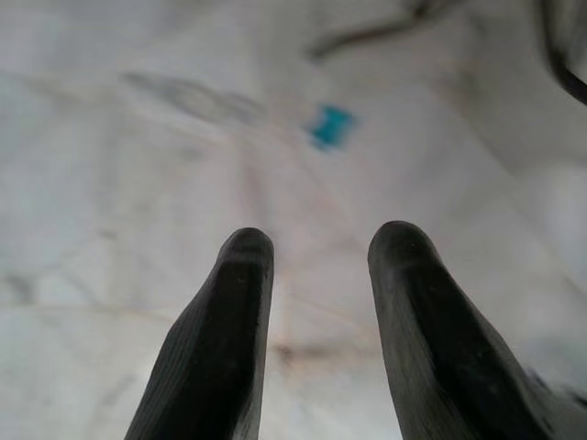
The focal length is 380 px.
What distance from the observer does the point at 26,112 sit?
89.6 cm

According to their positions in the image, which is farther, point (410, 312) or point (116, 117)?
point (116, 117)

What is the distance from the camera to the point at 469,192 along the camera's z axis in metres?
0.771

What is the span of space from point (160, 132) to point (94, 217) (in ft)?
0.794

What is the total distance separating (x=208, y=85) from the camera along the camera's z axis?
0.821 m

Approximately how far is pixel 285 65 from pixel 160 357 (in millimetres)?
829

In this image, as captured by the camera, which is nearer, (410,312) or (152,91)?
(410,312)

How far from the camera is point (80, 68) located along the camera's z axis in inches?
35.05

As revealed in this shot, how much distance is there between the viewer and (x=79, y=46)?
90.5cm

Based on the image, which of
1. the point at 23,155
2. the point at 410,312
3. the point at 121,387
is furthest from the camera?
the point at 23,155

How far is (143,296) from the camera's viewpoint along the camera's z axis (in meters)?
0.763

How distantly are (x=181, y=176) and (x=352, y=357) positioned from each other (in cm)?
50.8

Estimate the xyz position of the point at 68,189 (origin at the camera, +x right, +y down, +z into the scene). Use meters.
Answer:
(-0.531, -0.070, 0.835)

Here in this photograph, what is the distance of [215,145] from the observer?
2.605 feet

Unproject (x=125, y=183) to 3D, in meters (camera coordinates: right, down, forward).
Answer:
(-0.387, -0.080, 0.812)

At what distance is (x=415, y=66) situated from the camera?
811 mm

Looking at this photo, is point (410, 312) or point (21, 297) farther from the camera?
point (21, 297)

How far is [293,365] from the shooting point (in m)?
0.653

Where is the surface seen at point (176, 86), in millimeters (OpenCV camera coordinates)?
(-280, -304, 834)

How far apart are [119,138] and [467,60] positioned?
2.631ft

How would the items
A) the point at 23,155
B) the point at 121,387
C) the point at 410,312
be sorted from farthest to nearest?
the point at 23,155
the point at 121,387
the point at 410,312

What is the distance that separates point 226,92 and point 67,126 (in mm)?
399

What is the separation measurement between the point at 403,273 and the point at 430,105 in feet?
2.676
